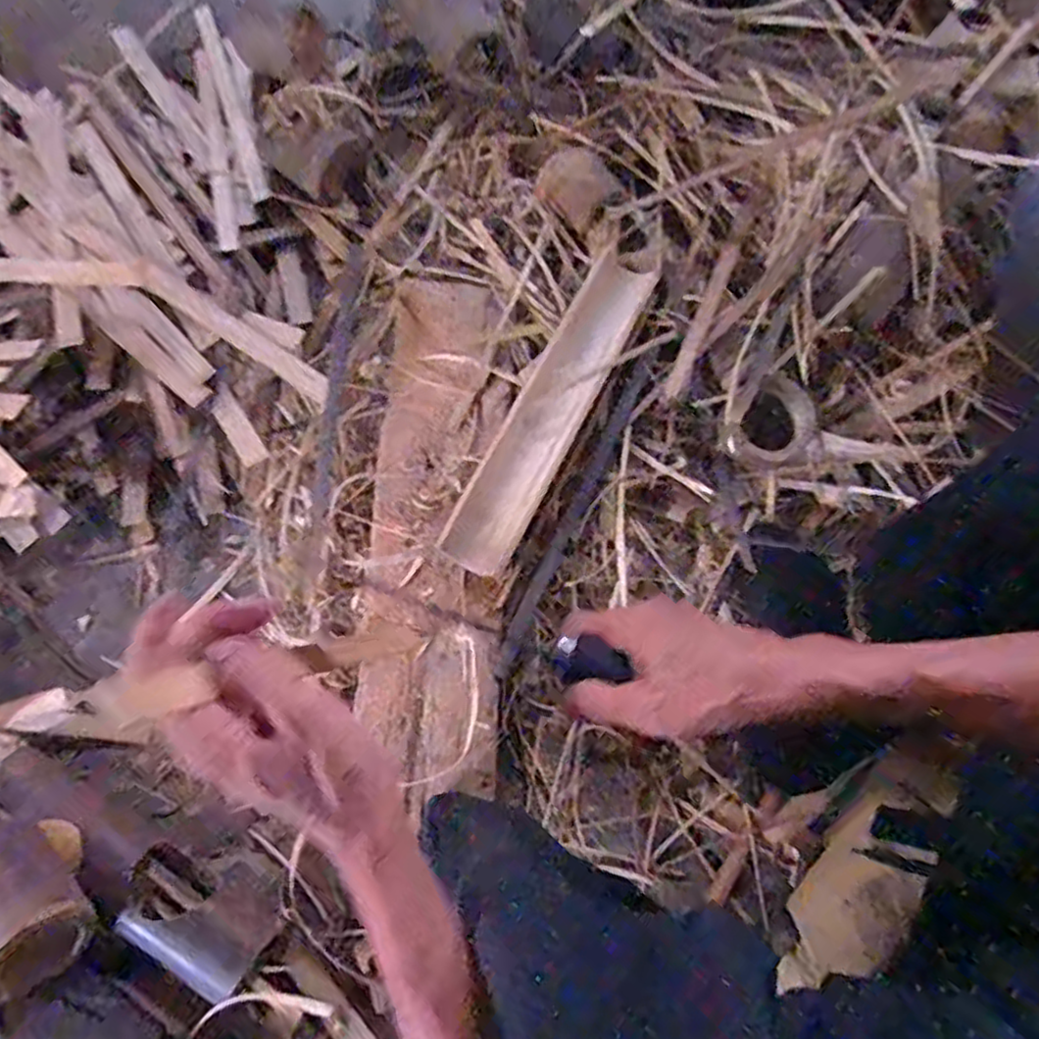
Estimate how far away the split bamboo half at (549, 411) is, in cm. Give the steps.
Endpoints: (635, 253), (464, 570)
Real size ≈ 33.0 cm
Size in pixels = √((635 − 464)² + (570 − 253)²) = 360 px
Focal length ≈ 720 px
Depth = focal length × real size ÷ size in pixels = 720 × 33.0 ÷ 360 = 66.0 cm
